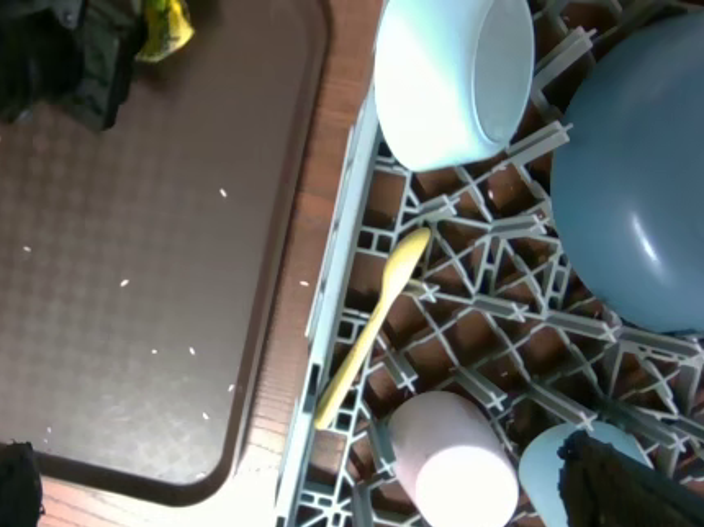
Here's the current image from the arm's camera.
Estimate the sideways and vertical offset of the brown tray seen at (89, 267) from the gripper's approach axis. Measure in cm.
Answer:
left by 15.8 and down by 8.3
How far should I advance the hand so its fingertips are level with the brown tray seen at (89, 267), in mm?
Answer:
311
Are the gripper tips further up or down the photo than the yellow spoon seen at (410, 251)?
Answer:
Down
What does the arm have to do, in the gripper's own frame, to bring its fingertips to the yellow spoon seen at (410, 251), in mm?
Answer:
right by 79, down by 52 and forward by 265
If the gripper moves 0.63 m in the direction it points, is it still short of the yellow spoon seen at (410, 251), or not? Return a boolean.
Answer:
False
